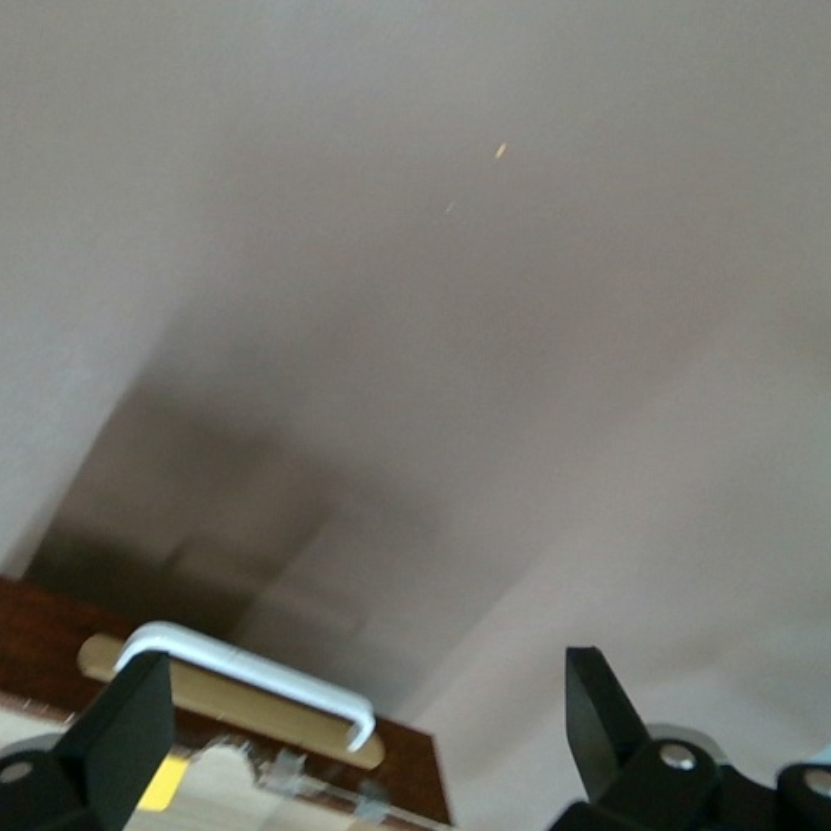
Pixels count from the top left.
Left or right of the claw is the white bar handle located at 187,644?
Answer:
Left
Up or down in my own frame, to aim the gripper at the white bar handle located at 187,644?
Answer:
Down
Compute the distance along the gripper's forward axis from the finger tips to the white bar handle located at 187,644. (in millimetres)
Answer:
208 millimetres
